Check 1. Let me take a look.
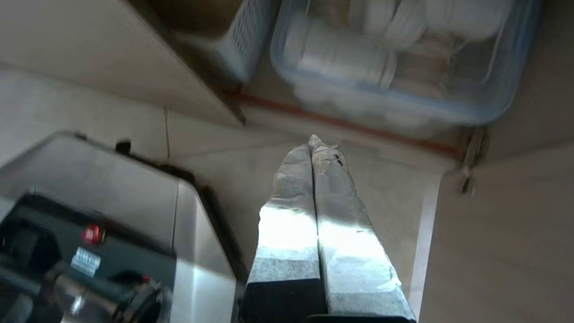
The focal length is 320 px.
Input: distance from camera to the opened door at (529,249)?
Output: roughly 0.329 m
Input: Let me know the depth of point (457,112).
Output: roughly 0.387 m
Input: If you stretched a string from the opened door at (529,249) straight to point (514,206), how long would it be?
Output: roughly 0.059 m
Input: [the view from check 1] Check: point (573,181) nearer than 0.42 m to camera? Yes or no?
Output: yes
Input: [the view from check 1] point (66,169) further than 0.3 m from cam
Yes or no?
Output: yes
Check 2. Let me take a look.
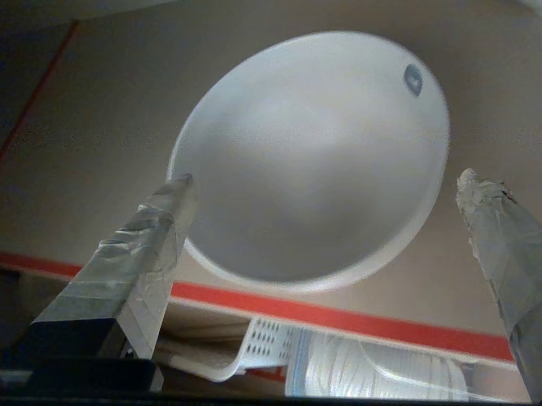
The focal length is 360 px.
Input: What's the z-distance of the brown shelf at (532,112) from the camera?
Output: roughly 0.168 m
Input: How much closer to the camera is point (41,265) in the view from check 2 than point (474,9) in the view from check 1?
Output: 0.155 m
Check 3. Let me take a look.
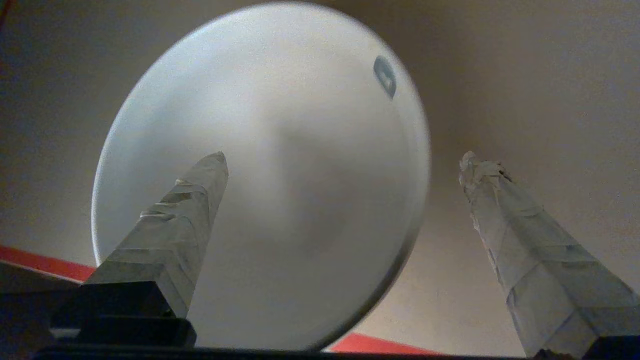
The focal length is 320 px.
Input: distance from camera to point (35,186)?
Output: roughly 0.222 m
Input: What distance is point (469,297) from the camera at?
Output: roughly 0.122 m
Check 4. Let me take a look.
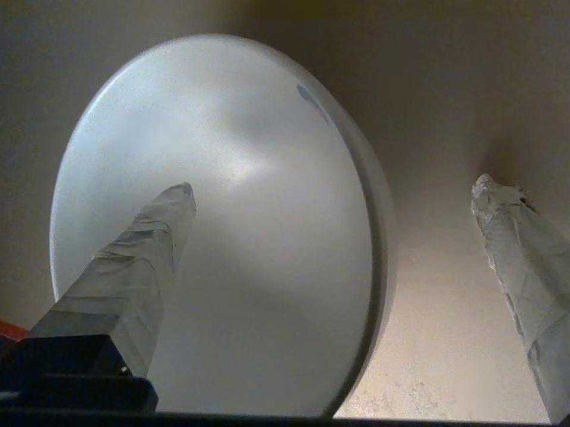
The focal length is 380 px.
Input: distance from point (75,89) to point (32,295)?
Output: roughly 0.125 m
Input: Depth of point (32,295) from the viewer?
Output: roughly 0.235 m
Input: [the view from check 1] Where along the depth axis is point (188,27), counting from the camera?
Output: roughly 0.481 m
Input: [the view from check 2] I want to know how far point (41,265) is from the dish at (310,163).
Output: roughly 0.212 m
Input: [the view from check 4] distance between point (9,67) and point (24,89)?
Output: roughly 0.020 m
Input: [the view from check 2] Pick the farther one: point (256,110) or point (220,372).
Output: point (220,372)
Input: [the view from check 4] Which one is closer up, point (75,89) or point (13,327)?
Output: point (75,89)
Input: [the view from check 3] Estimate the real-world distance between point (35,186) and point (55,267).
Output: roughly 0.064 m
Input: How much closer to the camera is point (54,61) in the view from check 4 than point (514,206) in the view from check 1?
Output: 0.158 m
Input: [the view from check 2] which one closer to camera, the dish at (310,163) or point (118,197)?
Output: the dish at (310,163)
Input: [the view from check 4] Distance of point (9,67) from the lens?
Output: roughly 0.234 m
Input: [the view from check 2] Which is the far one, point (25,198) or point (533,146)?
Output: point (25,198)
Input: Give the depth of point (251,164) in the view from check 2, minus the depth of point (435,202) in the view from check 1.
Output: -0.485 m
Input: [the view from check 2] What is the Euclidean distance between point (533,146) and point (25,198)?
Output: roughly 0.356 m
